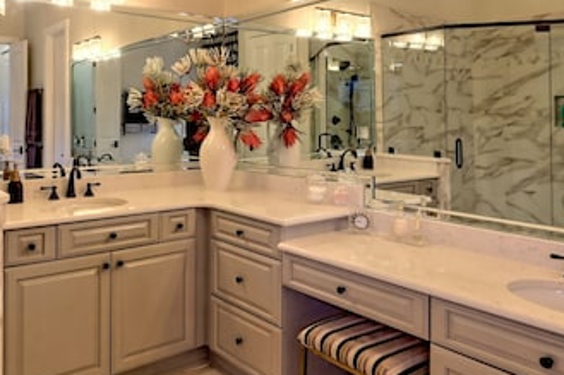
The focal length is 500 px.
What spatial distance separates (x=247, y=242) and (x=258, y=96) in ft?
2.92

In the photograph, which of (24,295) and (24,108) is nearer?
(24,295)

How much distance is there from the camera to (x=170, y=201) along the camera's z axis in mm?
2681

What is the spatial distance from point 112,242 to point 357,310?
1.14m

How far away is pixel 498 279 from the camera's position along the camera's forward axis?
1876 mm

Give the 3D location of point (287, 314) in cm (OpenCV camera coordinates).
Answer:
(0, 55, 235)

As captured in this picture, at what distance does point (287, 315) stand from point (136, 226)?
82 centimetres

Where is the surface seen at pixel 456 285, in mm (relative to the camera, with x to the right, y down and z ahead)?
(546, 305, 1804)

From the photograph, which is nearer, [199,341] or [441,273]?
[441,273]

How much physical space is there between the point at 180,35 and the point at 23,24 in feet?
3.34

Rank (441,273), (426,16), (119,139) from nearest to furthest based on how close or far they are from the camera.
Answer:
(441,273)
(426,16)
(119,139)

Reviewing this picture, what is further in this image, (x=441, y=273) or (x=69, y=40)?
(x=69, y=40)

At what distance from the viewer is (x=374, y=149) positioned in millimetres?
2600

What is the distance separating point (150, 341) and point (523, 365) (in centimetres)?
164

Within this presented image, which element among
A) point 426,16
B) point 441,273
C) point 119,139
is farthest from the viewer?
point 119,139

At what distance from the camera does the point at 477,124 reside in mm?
2179

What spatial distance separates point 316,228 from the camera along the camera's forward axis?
96.9 inches

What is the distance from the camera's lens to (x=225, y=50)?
129 inches

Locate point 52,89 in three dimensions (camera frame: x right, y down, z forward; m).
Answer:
(-1.28, -0.54, 2.60)

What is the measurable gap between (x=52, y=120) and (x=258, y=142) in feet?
3.93

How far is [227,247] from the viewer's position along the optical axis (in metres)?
2.59

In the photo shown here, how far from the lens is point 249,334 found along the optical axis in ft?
8.19

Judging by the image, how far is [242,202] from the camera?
2688mm
